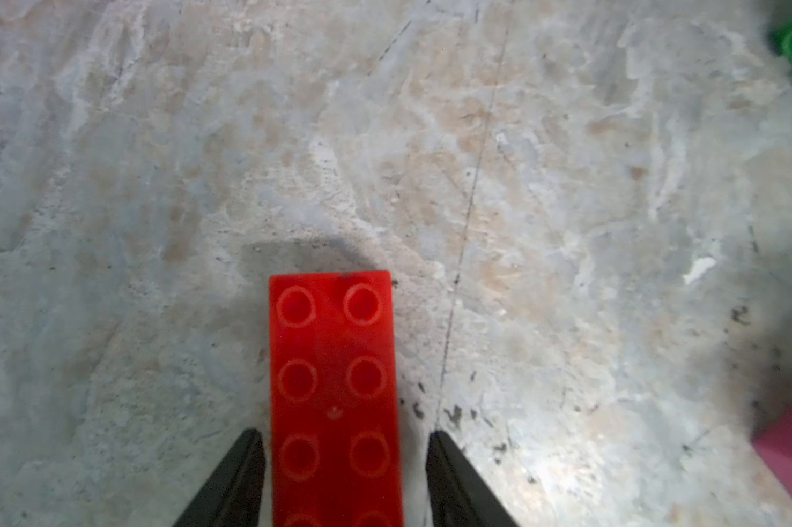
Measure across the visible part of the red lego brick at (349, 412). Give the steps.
Real span ≈ 2.9 cm
Edge pixels: (271, 416), (398, 411)
Span in the image = √((398 - 271)² + (416 - 411)²) = 127 px
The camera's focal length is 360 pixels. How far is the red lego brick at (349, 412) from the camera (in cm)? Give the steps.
Distance = focal length · real span / span in the image = 360 · 2.9 / 127 = 8.2 cm
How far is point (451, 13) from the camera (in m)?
0.122
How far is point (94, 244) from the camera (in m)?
0.115
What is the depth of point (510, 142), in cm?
11.7
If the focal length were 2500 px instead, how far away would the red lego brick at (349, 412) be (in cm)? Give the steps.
Distance = focal length · real span / span in the image = 2500 · 2.9 / 127 = 57.1 cm
